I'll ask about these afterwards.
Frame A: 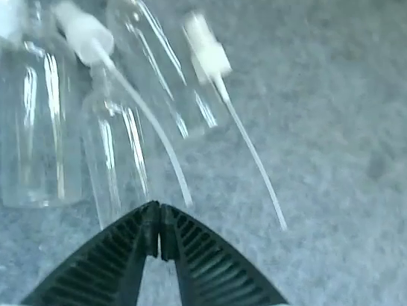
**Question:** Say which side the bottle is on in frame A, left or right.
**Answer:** left

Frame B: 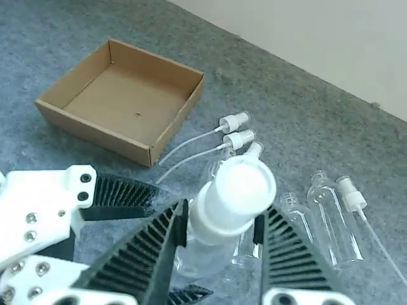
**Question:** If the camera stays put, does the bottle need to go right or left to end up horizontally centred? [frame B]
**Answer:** left

